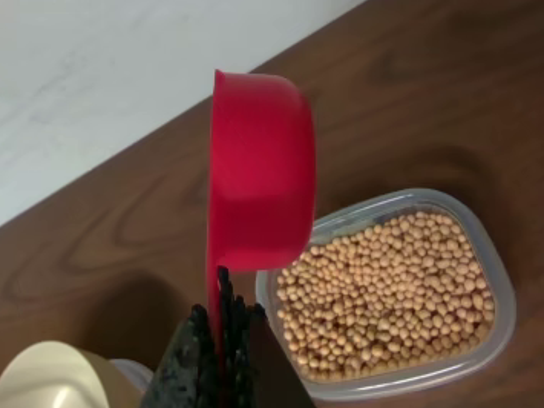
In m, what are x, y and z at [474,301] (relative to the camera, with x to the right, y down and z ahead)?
(0.119, 0.058, 0.318)

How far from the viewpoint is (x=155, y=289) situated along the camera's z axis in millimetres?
514

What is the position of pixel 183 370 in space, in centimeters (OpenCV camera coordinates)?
(-1.4, 2.6, 7.8)

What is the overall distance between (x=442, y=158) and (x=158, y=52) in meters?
0.28

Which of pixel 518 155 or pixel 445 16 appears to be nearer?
pixel 518 155

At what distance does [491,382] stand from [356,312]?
0.10 meters

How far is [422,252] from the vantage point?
348 millimetres

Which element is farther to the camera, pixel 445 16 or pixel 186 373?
pixel 445 16

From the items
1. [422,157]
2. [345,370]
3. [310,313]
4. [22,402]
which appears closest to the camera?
[345,370]

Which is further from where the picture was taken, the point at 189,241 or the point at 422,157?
the point at 189,241

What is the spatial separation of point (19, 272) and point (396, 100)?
0.51 m

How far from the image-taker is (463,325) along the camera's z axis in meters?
0.32

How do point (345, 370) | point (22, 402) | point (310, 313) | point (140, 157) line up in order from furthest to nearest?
point (140, 157) → point (22, 402) → point (310, 313) → point (345, 370)

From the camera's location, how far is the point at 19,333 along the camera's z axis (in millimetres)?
594

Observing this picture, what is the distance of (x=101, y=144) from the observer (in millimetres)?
572

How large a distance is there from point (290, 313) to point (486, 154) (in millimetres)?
193

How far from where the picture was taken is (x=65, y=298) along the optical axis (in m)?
0.57

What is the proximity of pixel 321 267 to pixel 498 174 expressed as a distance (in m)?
0.15

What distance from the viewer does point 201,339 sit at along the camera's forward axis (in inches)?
3.46

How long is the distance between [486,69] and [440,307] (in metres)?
0.20

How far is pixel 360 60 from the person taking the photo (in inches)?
18.65

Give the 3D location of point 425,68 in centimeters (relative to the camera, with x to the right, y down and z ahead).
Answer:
(13.1, -11.8, 44.2)

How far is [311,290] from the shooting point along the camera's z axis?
378 mm
